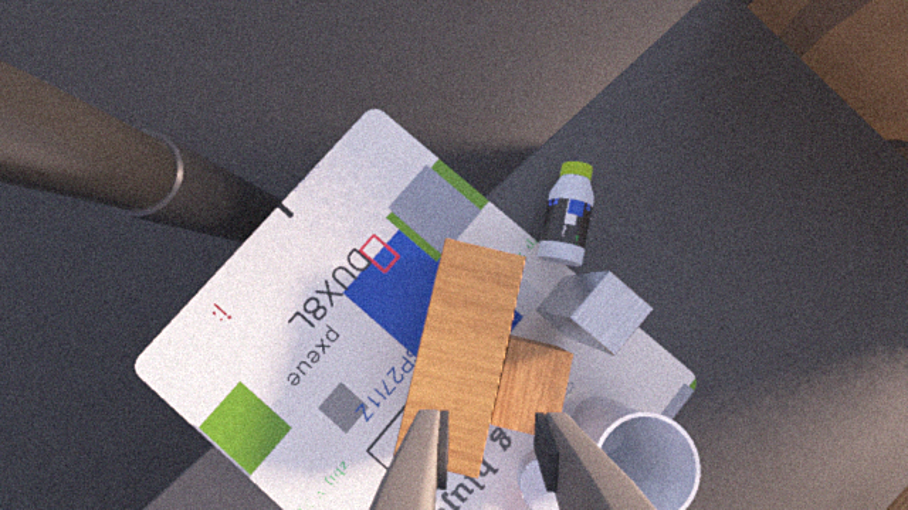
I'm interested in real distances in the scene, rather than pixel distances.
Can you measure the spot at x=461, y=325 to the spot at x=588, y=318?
9cm
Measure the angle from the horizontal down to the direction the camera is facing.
85 deg
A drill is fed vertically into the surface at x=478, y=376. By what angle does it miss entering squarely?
0 deg
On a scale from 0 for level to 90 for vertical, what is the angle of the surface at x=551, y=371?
0 deg
